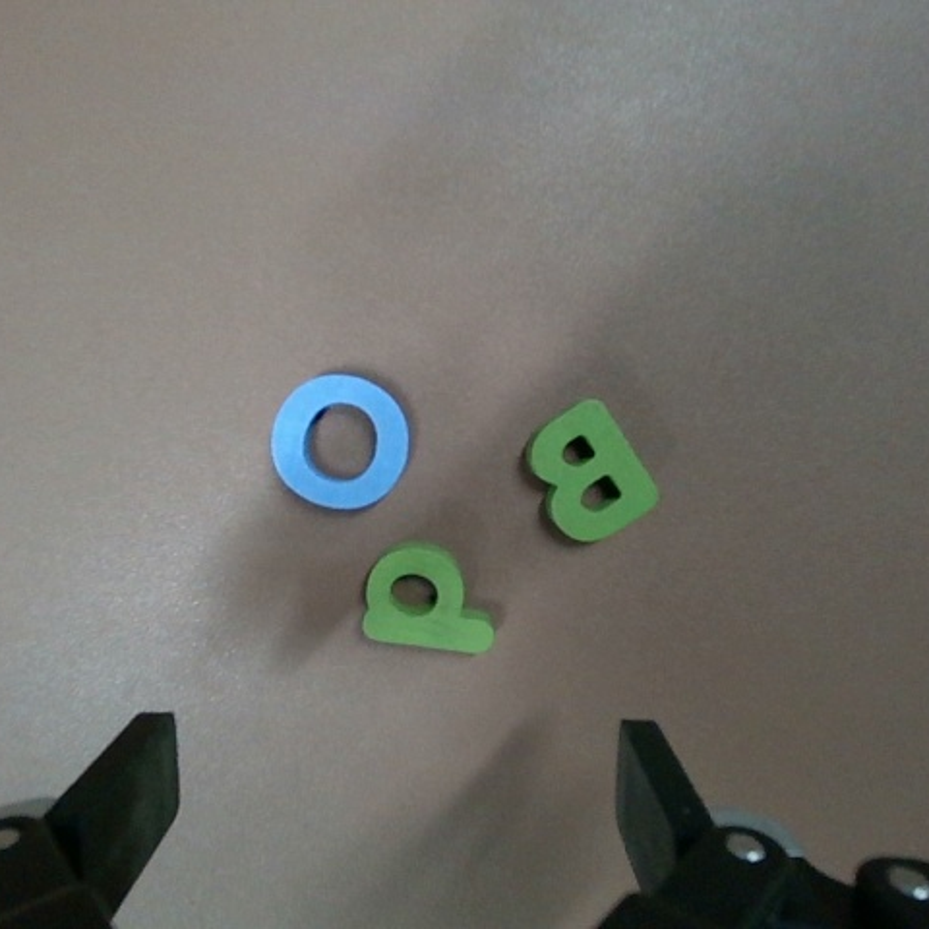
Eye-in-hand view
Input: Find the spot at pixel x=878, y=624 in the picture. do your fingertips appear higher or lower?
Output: Lower
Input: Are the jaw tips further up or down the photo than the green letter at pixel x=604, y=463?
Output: Down
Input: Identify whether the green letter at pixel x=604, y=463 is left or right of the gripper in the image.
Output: Right
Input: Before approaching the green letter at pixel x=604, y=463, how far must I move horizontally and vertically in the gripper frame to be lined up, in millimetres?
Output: Right by 48 millimetres, up by 63 millimetres
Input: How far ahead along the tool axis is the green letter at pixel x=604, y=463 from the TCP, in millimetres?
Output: About 21 millimetres
